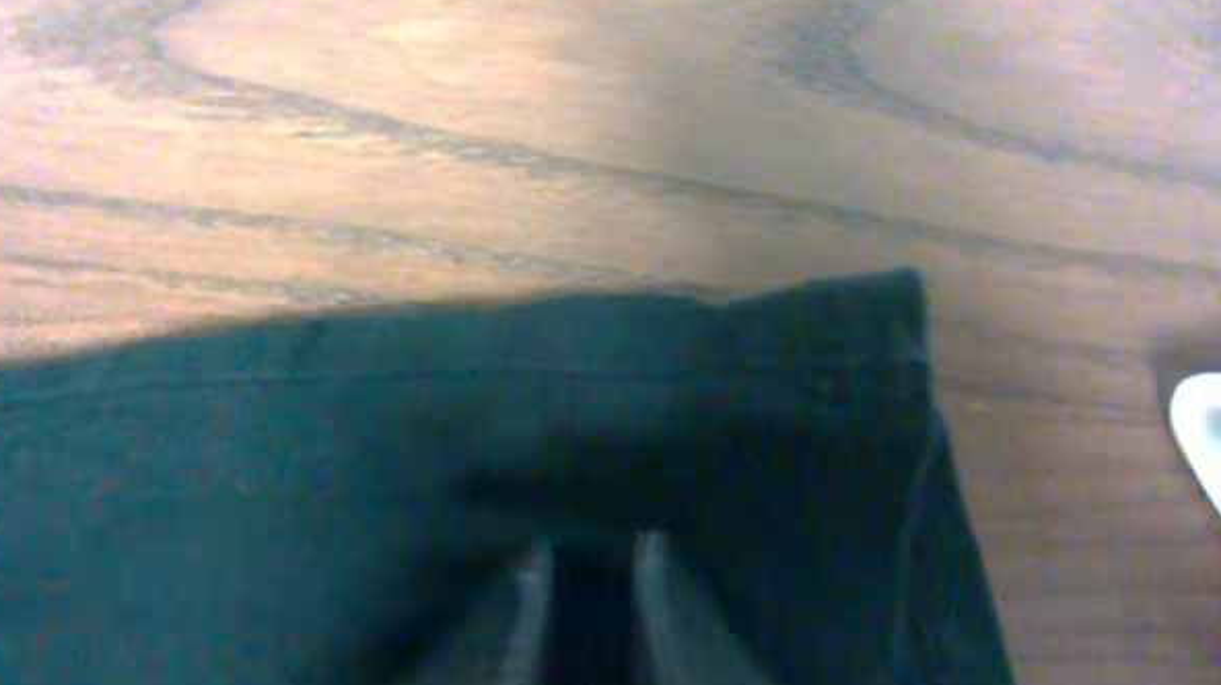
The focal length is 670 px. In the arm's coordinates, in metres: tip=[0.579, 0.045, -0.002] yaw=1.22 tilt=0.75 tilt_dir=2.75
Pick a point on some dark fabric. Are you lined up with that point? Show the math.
Dark fabric: at (241, 498)
Going straight down, the gripper lands at: (589, 587)
Error right in the image ≈ -0.050 m
Error up in the image ≈ 0.012 m
Image right, in the arm's axes = (cos(yaw), sin(yaw)) = (cos(1.22), sin(1.22)) = (0.344, 0.939)
Image up, in the arm's axes = (-sin(yaw), cos(yaw)) = (-0.939, 0.344)
Move = error right * image right + error up * image up = -0.050 * (0.344, 0.939) + 0.012 * (-0.939, 0.344) = (-0.028, -0.043) m
Target = tip + move = (0.579, 0.045) + (-0.028, -0.043) = (0.551, 0.002) m
Distance to move = sqrt((-0.028)^2 + (-0.043)^2) = 0.051 m
Lined up (within 0.02 m)? 0.051 >= 0.02, so no
